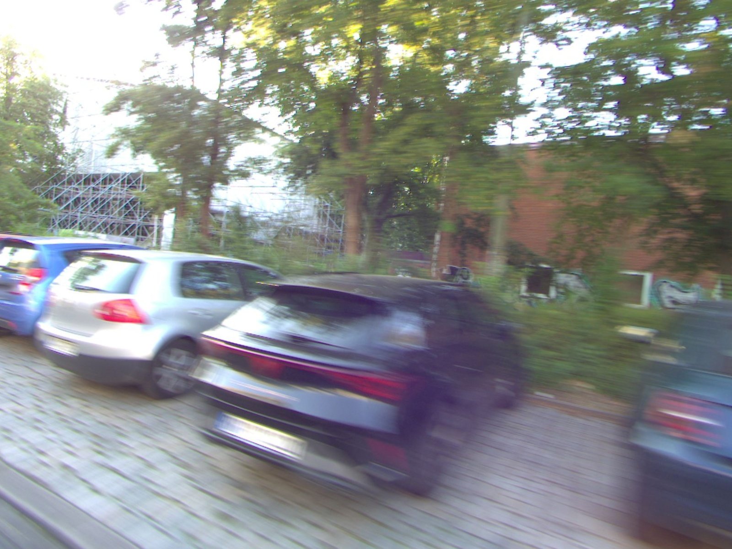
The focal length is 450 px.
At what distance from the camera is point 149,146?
867 cm

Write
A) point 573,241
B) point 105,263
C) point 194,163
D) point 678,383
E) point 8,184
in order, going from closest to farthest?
point 678,383
point 105,263
point 194,163
point 8,184
point 573,241

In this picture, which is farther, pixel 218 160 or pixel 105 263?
pixel 218 160

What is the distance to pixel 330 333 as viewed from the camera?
9.10 ft

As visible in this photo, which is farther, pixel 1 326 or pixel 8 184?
pixel 8 184

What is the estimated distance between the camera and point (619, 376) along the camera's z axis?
629 centimetres

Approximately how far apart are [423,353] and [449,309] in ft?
2.16

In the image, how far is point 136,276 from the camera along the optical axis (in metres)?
4.37

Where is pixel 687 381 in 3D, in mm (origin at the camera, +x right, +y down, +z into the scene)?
(1874, 601, 2707)

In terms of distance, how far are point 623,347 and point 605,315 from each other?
0.58 metres

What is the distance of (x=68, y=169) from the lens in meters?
40.7

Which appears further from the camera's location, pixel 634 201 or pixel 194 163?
pixel 194 163

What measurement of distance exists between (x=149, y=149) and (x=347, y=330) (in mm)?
7826

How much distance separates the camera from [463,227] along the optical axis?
19.7 m

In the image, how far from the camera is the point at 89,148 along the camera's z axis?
128 feet

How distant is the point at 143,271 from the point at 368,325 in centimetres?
268

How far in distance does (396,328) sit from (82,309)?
3268 millimetres

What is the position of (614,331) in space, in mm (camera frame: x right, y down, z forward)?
(3536, 784, 6605)

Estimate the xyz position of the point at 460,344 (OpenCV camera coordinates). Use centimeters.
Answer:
(72, 52, 352)

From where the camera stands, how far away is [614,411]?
5.62 meters

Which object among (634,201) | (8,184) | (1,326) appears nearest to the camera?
(1,326)

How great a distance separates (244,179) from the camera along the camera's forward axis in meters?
11.5

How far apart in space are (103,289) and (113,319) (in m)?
0.36
